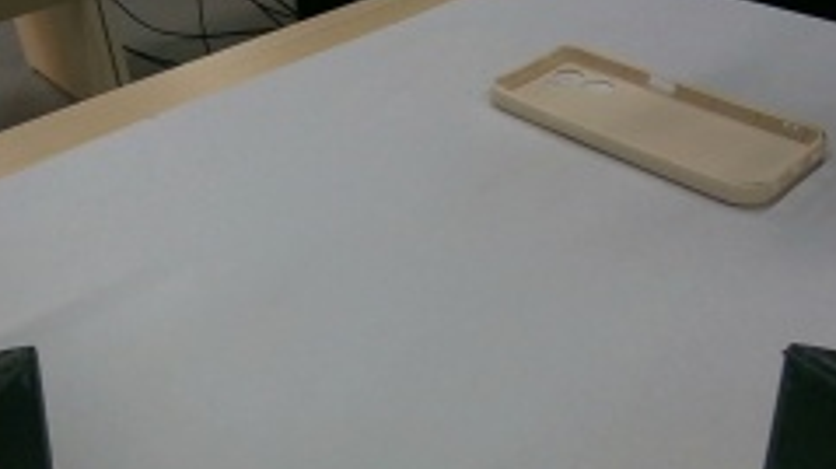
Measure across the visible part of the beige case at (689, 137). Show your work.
Physical size ≈ 17.4 cm
Opposite edges: (504, 76), (806, 176)
Size in pixels = √((806 − 504)² + (176 − 76)²) = 318 px
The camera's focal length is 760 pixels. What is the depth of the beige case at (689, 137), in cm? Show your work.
Distance = focal length × physical size ÷ size in pixels = 760 × 17.4 ÷ 318 = 41.6 cm
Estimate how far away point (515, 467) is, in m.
0.256
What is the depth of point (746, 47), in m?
0.485
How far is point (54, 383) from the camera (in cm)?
29.5
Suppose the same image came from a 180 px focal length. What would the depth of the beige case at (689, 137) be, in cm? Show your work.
Distance = focal length × physical size ÷ size in pixels = 180 × 17.4 ÷ 318 = 9.8 cm
